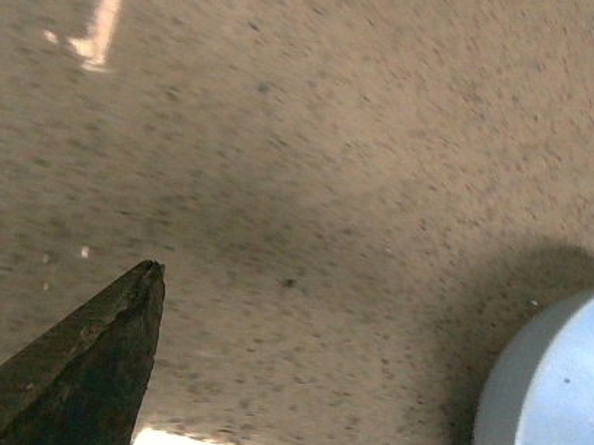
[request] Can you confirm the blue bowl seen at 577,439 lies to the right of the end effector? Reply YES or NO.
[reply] YES
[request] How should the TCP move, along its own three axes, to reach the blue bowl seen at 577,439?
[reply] 0.091 m right, 0.158 m down, 0.083 m forward
